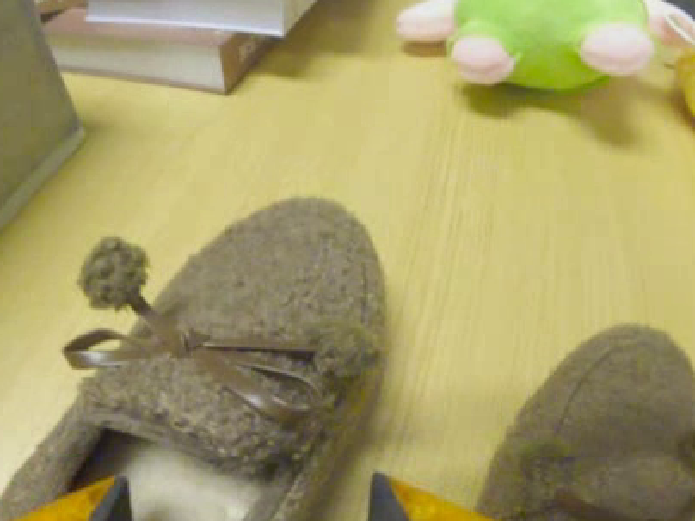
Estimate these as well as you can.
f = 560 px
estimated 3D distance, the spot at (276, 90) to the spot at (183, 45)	0.071 meters
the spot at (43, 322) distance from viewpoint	0.237 meters
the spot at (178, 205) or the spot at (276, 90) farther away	the spot at (276, 90)
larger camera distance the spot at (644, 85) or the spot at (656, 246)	the spot at (644, 85)
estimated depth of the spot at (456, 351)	0.244 meters
